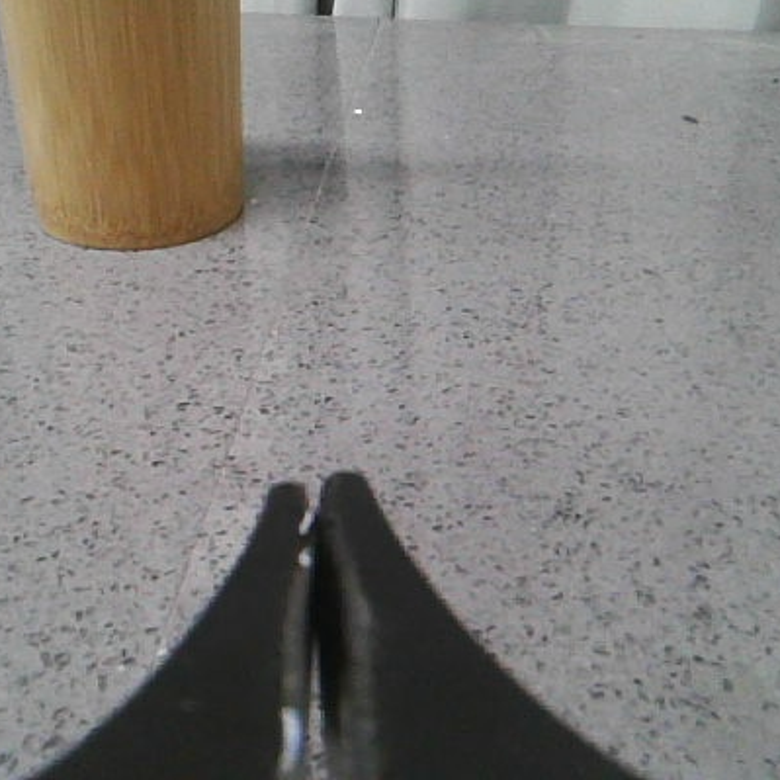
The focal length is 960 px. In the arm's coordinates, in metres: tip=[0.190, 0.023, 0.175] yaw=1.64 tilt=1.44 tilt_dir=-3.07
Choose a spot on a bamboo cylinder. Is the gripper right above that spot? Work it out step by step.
Bamboo cylinder: at (114, 38)
Where the gripper would land: below the image
Gap right in the image ~ -0.065 m
Gap up in the image ~ 0.215 m
Image right, in the arm's axes = (cos(yaw), sin(yaw)) = (cos(1.64), sin(1.64)) = (-0.069, 0.998)
Image up, in the arm's axes = (-sin(yaw), cos(yaw)) = (-0.998, -0.069)
Move = gap right * image right + gap up * image up = -0.065 * (-0.069, 0.998) + 0.215 * (-0.998, -0.069) = (-0.210, -0.080) m
Goal = tip + move = (0.190, 0.023) + (-0.210, -0.080) = (-0.020, -0.057) m
Length of the move = sqrt((-0.210)**2 + (-0.080)**2) = 0.225 m
Lined up (within 0.02 m)? 0.225 >= 0.02, so no
